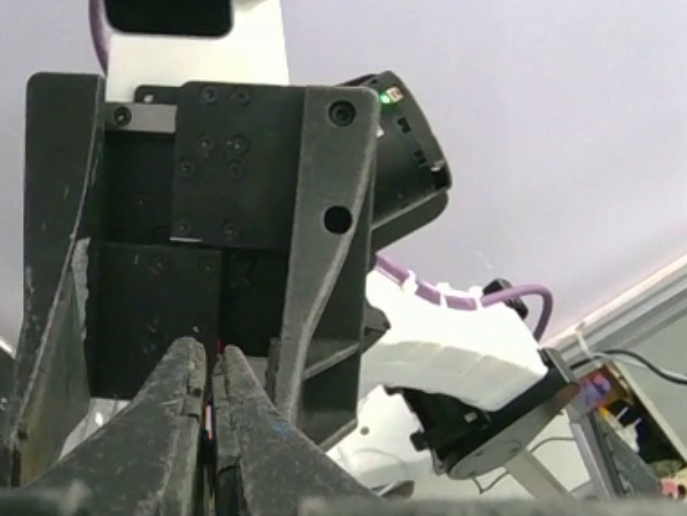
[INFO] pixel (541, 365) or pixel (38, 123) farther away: Pixel (541, 365)
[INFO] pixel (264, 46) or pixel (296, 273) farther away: Pixel (264, 46)
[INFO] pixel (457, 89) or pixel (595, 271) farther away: Pixel (595, 271)
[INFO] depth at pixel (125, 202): 23.1 centimeters
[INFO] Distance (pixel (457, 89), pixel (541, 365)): 31.0 centimeters
